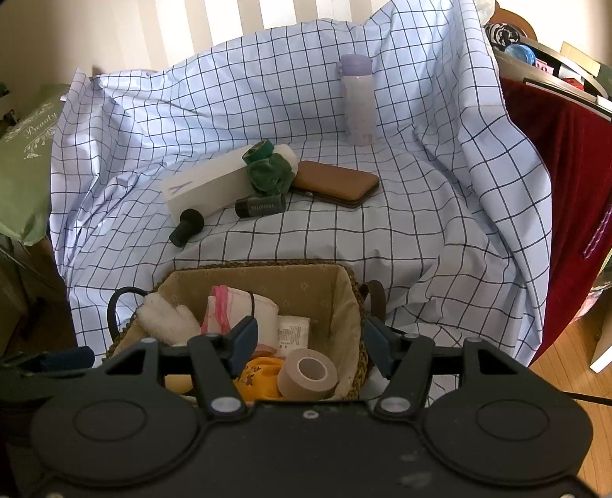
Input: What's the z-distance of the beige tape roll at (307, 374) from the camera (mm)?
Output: 229 mm
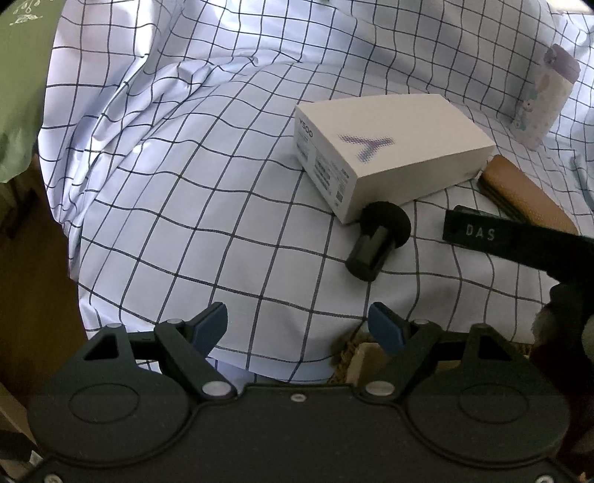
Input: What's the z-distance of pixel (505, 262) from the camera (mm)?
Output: 186 mm
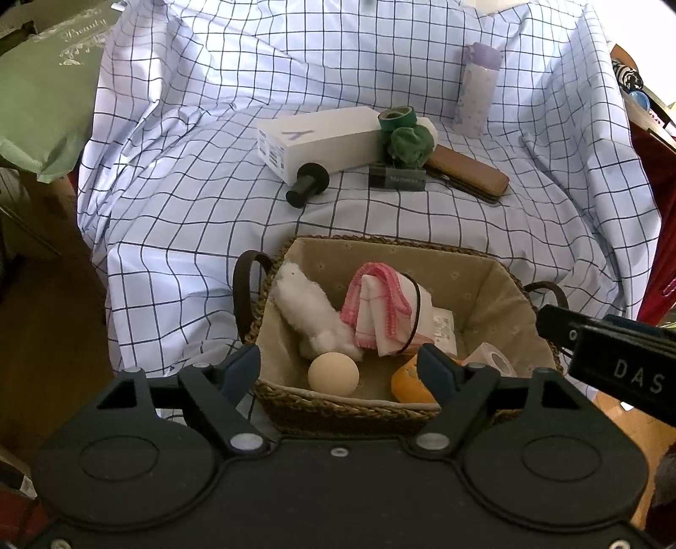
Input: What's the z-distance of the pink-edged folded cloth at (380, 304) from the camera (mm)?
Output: 257 mm
